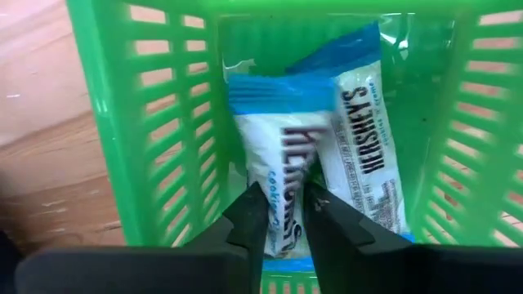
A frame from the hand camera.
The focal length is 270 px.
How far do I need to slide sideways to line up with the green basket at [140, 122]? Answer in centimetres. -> left 3.8
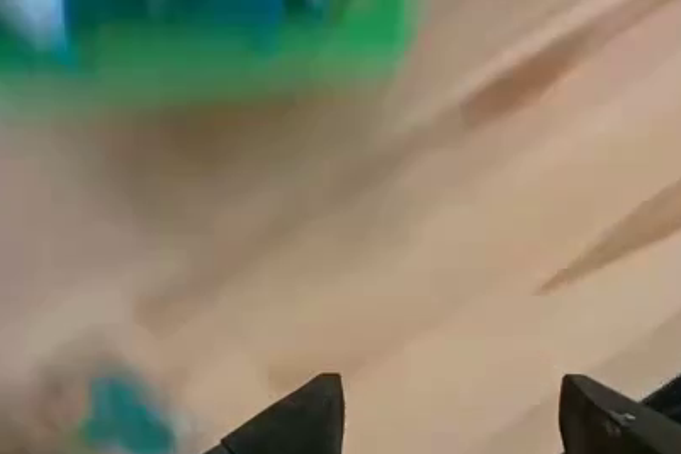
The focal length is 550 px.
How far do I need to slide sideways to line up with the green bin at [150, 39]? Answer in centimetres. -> left 7.5
